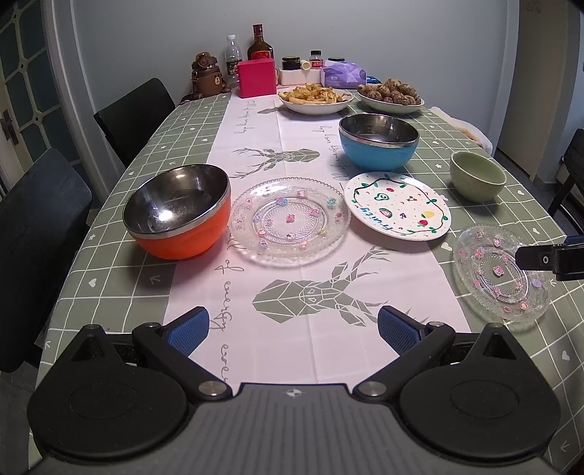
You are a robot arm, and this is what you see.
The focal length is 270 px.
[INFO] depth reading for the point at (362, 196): 34.9 cm
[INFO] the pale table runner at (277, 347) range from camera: 22.4 cm
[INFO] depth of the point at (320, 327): 23.5 cm
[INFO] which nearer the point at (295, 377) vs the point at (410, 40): the point at (295, 377)
